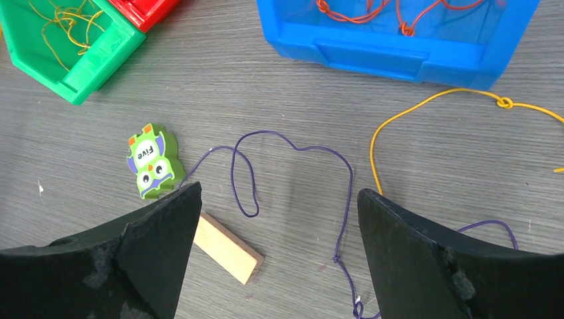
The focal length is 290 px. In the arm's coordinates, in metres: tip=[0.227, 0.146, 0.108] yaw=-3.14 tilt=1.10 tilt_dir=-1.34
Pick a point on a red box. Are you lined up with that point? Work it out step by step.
Red box: at (145, 12)
Spot straight below the gripper: (326, 199)
Error right in the image ≈ -0.173 m
Error up in the image ≈ 0.189 m
Image right, in the arm's axes = (cos(yaw), sin(yaw)) = (cos(-3.14), sin(-3.14)) = (-1.000, -0.002)
Image up, in the arm's axes = (-sin(yaw), cos(yaw)) = (0.002, -1.000)
Move = error right × image right + error up × image up = -0.173 × (-1.000, -0.002) + 0.189 × (0.002, -1.000) = (0.173, -0.189) m
Goal = tip + move = (0.227, 0.146) + (0.173, -0.189) = (0.400, -0.043) m
Length of the move = √(0.173² + (-0.189)²) = 0.256 m
Lined up (within 0.02 m)? 0.256 ≥ 0.02, so no
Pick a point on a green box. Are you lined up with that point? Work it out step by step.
Green box: at (92, 66)
Spot straight below the gripper: (326, 199)
Error right in the image ≈ -0.247 m
Error up in the image ≈ 0.144 m
Image right, in the arm's axes = (cos(yaw), sin(yaw)) = (cos(-3.14), sin(-3.14)) = (-1.000, -0.002)
Image up, in the arm's axes = (-sin(yaw), cos(yaw)) = (0.002, -1.000)
Move = error right × image right + error up × image up = -0.247 × (-1.000, -0.002) + 0.144 × (0.002, -1.000) = (0.247, -0.144) m
Goal = tip + move = (0.227, 0.146) + (0.247, -0.144) = (0.474, 0.002) m
Length of the move = √(0.247² + (-0.144)²) = 0.286 m
Lined up (within 0.02 m)? 0.286 ≥ 0.02, so no
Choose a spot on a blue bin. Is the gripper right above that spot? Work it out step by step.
Blue bin: at (457, 53)
Spot straight below the gripper: (326, 199)
Error right in the image ≈ 0.093 m
Error up in the image ≈ 0.079 m
Image right, in the arm's axes = (cos(yaw), sin(yaw)) = (cos(-3.14), sin(-3.14)) = (-1.000, -0.002)
Image up, in the arm's axes = (-sin(yaw), cos(yaw)) = (0.002, -1.000)
Move = error right × image right + error up × image up = 0.093 × (-1.000, -0.002) + 0.079 × (0.002, -1.000) = (-0.093, -0.079) m
Goal = tip + move = (0.227, 0.146) + (-0.093, -0.079) = (0.134, 0.067) m
Length of the move = √((-0.093)² + (-0.079)²) = 0.122 m
Lined up (within 0.02 m)? 0.122 ≥ 0.02, so no
